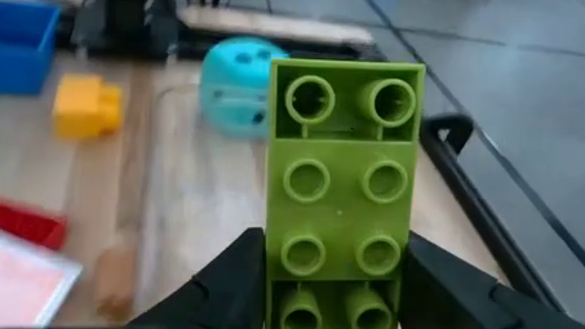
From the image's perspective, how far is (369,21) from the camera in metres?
3.477

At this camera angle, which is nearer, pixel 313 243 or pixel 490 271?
pixel 313 243

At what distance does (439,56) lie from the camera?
3.256m

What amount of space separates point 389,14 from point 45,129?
367.4 centimetres

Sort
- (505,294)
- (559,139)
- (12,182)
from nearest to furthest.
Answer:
1. (505,294)
2. (12,182)
3. (559,139)

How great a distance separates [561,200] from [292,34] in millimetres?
2105

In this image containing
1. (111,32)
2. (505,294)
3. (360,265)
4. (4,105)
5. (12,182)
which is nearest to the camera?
(505,294)

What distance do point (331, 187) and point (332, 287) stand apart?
0.025 metres

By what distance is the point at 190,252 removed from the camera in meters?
0.347

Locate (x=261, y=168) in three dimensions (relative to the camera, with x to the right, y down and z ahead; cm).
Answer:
(-3.3, 0.4, 44.4)

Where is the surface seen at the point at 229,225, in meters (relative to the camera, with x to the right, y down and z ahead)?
(-0.057, 0.055, 0.377)

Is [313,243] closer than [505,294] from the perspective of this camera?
No

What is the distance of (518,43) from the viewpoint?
3880mm

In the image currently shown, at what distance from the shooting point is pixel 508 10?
179.61 inches

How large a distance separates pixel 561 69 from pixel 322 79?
170.29 inches

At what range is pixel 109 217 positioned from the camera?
35.4cm

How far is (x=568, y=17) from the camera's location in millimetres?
4866

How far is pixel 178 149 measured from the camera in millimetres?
437

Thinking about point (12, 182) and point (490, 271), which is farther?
point (490, 271)

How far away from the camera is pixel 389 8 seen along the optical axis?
3801 mm

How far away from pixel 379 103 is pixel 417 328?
49mm

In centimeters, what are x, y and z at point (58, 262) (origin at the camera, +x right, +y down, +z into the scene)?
(-16.2, 6.8, 28.9)

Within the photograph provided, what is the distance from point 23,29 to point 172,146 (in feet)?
0.778
